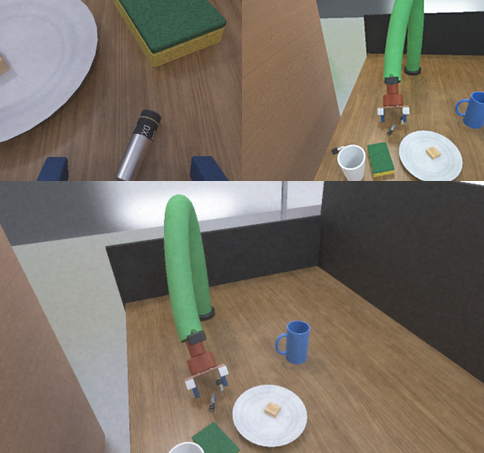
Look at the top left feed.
> Determine whether the plate @ (15, 99) is located at a distance greater than 30 centimeters from the camera.
[A] No
[B] Yes
[A]
> Find the distance between the sponge @ (166, 13) and the camera.
[A] 176.4 centimeters
[B] 85.7 centimeters
[C] 20.2 centimeters
[D] 41.6 centimeters
[C]
> Tell me: the point at (41, 4) or the battery @ (138, 148), which is nearer the camera?
[A] the battery @ (138, 148)
[B] the point at (41, 4)
[A]
> Which object, the point at (204, 5) or the point at (32, 167), has more distance to the camera?
[A] the point at (32, 167)
[B] the point at (204, 5)
[B]
> How far into the scene is the point at (4, 103), counting from the camera?
[A] 12.5 centimeters
[B] 19.8 centimeters
[C] 31.2 centimeters
[B]
> How far does the camera sit from the point at (103, 114)?
[A] 9.5 centimeters
[B] 18.7 centimeters
[B]
> what's the real distance the sponge @ (166, 13) to the point at (35, 144)
[A] 29.4 centimeters
[B] 14.6 centimeters
[C] 7.3 centimeters
[B]
